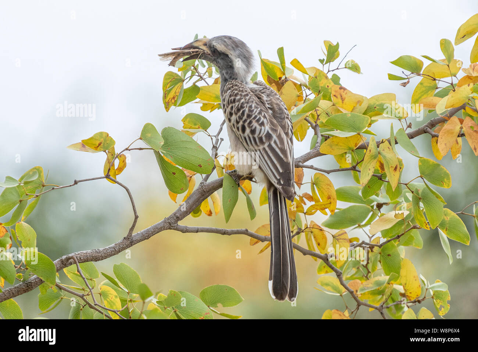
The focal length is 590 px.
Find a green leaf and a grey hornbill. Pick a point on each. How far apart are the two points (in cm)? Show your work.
Green leaf: at (185, 151), depth ≈ 74.0 cm
Grey hornbill: at (257, 141), depth ≈ 94.3 cm
Offset across the image ≈ 9.9 cm
Depth offset = 94.3 - 74.0 = 20.3 cm
Straight-line distance = √(offset across the image² + depth offset²) = √(9.9² + 20.3²) = 22.6 cm
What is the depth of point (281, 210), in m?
0.865
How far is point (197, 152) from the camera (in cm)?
74.3
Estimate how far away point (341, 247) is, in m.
0.853
